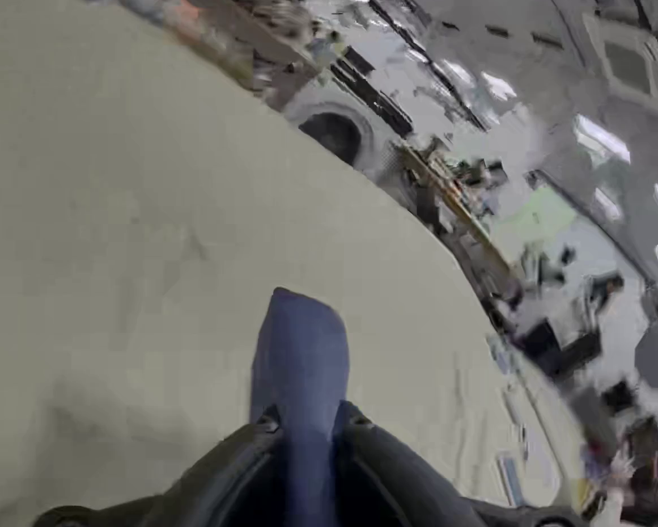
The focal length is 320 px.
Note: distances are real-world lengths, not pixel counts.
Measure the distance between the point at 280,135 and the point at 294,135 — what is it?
0.374ft

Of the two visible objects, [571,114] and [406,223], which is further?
[571,114]

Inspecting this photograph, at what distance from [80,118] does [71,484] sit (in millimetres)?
401

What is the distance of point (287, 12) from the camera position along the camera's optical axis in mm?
1266

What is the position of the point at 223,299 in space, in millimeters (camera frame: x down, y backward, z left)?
(38, -325, 110)

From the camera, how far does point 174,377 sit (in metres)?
0.232

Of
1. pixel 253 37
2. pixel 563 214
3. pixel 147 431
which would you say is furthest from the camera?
pixel 563 214

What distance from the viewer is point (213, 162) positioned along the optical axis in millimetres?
483

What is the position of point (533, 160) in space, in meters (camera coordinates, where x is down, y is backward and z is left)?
(-2.300, -6.169, -4.641)

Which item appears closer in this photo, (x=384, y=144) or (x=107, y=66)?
(x=107, y=66)

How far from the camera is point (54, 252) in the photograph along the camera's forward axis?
20.6cm

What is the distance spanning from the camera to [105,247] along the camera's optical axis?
24.9cm

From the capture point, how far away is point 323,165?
2.995ft

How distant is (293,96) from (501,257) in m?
1.867

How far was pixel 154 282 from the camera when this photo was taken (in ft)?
0.892

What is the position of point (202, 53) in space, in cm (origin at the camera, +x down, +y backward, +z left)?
(-112.9, -140.4, 66.0)

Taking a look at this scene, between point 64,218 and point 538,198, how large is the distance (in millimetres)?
6412

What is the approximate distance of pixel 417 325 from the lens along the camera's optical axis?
2.100 ft

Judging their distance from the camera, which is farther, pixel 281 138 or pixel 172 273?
pixel 281 138

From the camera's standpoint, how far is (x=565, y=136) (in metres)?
5.777

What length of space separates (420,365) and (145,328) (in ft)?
1.496

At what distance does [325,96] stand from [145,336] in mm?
1441

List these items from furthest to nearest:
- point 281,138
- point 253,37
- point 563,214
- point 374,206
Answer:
point 563,214, point 253,37, point 374,206, point 281,138
